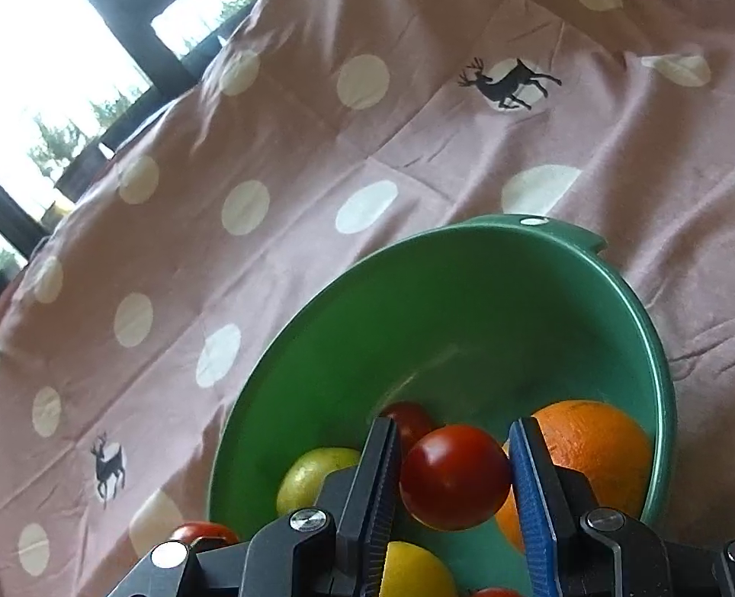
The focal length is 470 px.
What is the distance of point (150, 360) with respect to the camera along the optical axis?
50.7cm

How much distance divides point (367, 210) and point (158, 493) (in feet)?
0.992

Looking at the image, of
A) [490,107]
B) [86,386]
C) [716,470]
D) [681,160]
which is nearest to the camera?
[716,470]

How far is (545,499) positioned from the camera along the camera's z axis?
0.080 m

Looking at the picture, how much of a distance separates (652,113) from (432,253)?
0.223 metres

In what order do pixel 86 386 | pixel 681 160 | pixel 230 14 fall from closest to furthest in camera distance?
pixel 681 160, pixel 86 386, pixel 230 14

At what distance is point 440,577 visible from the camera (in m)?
0.159

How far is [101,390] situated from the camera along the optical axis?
0.517 m

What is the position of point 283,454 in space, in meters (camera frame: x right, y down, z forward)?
(-0.047, 0.082, 0.240)

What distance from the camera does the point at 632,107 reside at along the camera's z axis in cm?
29.3

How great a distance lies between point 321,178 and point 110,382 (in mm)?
355

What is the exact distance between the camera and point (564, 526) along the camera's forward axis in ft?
0.234

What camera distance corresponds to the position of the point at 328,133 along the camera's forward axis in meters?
0.526

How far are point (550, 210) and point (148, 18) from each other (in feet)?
3.926

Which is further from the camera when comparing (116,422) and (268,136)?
(268,136)

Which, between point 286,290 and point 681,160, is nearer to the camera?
point 681,160

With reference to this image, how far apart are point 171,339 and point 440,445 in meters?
0.466

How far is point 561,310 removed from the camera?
0.192 meters

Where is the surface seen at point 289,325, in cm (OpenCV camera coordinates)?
(-4.1, 1.4, 24.5)

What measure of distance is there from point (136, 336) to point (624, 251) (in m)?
0.526

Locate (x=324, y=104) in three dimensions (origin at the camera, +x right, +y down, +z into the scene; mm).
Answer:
(-58, -232, 532)

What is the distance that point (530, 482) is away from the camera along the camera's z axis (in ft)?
0.289

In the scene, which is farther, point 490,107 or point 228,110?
point 228,110
